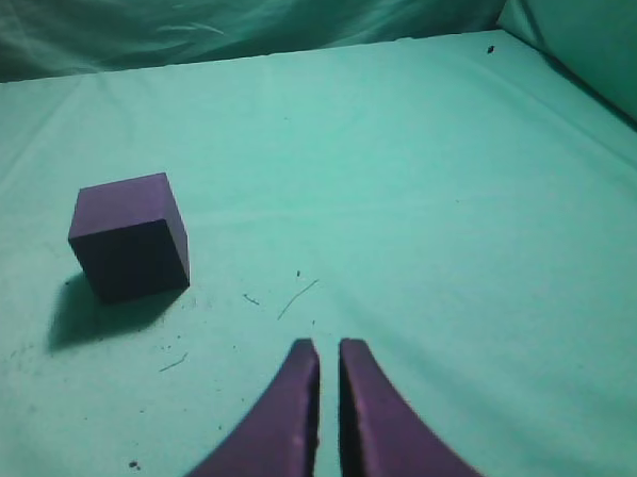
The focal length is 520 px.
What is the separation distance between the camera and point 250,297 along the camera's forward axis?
33.1cm

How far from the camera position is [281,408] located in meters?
0.086

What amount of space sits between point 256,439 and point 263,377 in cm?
21.2

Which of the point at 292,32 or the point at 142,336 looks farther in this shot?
the point at 292,32

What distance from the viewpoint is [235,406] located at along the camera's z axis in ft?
0.886

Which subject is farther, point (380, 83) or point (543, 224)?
point (380, 83)

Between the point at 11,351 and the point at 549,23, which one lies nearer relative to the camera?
the point at 11,351

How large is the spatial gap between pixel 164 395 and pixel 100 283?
0.303 ft

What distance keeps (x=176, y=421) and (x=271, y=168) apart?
0.242m

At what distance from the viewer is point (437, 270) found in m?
0.332

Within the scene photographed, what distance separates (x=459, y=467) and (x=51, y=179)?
0.490m

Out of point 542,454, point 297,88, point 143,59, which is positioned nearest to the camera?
point 542,454

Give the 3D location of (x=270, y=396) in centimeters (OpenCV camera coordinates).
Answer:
(-0.8, 2.7, 8.9)

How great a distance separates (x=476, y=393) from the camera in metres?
0.261

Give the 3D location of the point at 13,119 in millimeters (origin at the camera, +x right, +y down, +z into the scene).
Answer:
(-343, -134, 595)

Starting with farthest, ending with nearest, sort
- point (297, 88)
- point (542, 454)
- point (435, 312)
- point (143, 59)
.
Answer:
point (143, 59) → point (297, 88) → point (435, 312) → point (542, 454)

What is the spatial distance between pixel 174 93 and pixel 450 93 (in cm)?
31.3

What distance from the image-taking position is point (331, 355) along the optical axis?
0.289 m

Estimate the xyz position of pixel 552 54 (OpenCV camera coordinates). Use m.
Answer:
(0.252, -0.198, 0.558)

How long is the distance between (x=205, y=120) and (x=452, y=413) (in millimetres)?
399

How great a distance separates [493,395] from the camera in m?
0.259

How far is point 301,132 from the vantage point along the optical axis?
19.65 inches

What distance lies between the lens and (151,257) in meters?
0.326
